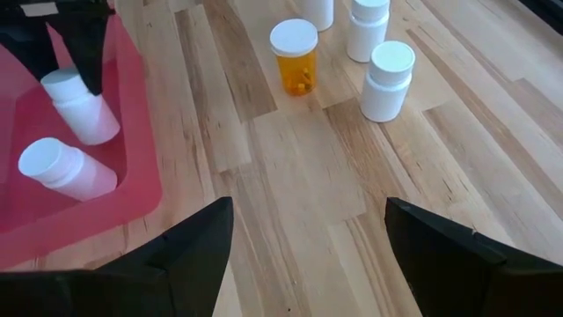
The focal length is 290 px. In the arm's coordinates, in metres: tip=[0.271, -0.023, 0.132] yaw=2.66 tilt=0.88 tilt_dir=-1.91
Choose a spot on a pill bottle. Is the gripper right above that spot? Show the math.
Pill bottle: at (294, 35)
Going straight down, the gripper lands at: (329, 265)
Error right in the picture ≈ -0.016 m
Error up in the picture ≈ 0.194 m
Picture right, in the arm's axes = (cos(yaw), sin(yaw)) = (cos(2.66), sin(2.66)) = (-0.886, 0.463)
Picture up, in the arm's axes = (-sin(yaw), cos(yaw)) = (-0.463, -0.886)
Move = error right × picture right + error up × picture up = -0.016 × (-0.886, 0.463) + 0.194 × (-0.463, -0.886) = (-0.076, -0.179) m
Target = tip + move = (0.271, -0.023) + (-0.076, -0.179) = (0.195, -0.202) m
Distance to move = √((-0.076)² + (-0.179)²) = 0.194 m
Lined up (within 0.02 m)? 0.194 ≥ 0.02, so no
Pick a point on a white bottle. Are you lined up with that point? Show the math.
White bottle: at (391, 62)
Going straight down, the gripper lands at: (329, 265)
Error right in the picture ≈ 0.064 m
Error up in the picture ≈ 0.147 m
Picture right, in the arm's axes = (cos(yaw), sin(yaw)) = (cos(2.66), sin(2.66)) = (-0.886, 0.463)
Picture up, in the arm's axes = (-sin(yaw), cos(yaw)) = (-0.463, -0.886)
Move = error right × picture right + error up × picture up = 0.064 × (-0.886, 0.463) + 0.147 × (-0.463, -0.886) = (-0.125, -0.101) m
Target = tip + move = (0.271, -0.023) + (-0.125, -0.101) = (0.146, -0.124) m
Distance to move = √((-0.125)² + (-0.101)²) = 0.161 m
Lined up (within 0.02 m)? 0.161 ≥ 0.02, so no
